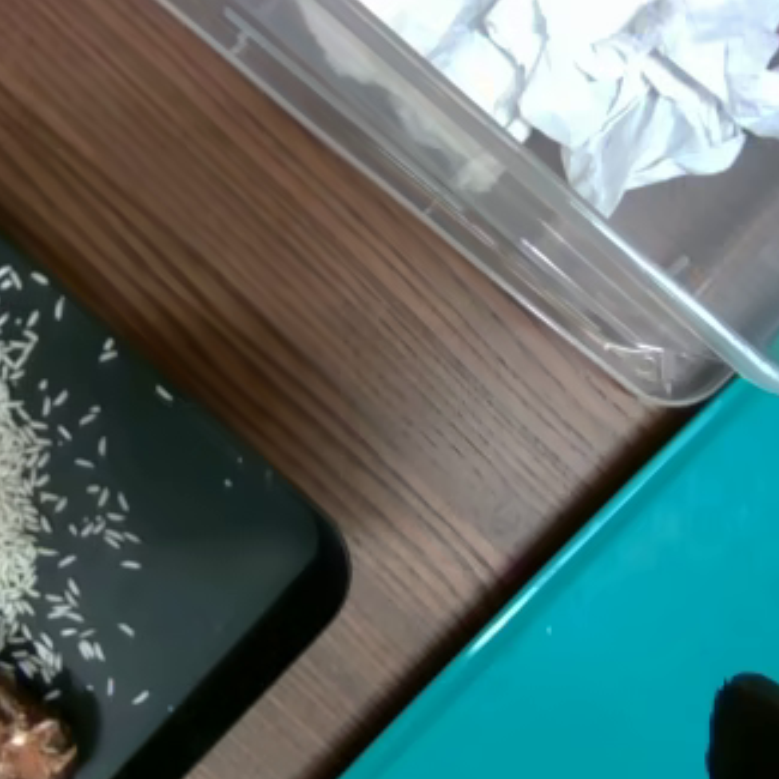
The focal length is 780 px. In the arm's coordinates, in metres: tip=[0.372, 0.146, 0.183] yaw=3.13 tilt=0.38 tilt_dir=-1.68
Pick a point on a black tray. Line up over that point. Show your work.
Black tray: at (226, 605)
Spot straight below the gripper: (320, 481)
Error right in the picture ≈ -0.034 m
Error up in the picture ≈ -0.046 m
Picture right, in the arm's axes = (cos(yaw), sin(yaw)) = (cos(3.13), sin(3.13)) = (-1.000, 0.012)
Picture up, in the arm's axes = (-sin(yaw), cos(yaw)) = (-0.012, -1.000)
Move = error right × picture right + error up × picture up = -0.034 × (-1.000, 0.012) + (-0.046) × (-0.012, -1.000) = (0.035, 0.046) m
Target = tip + move = (0.372, 0.146) + (0.035, 0.046) = (0.407, 0.192) m
Length of the move = √(0.035² + 0.046²) = 0.058 m
Lined up before moving (within 0.02 m)? 0.058 ≥ 0.02, so no
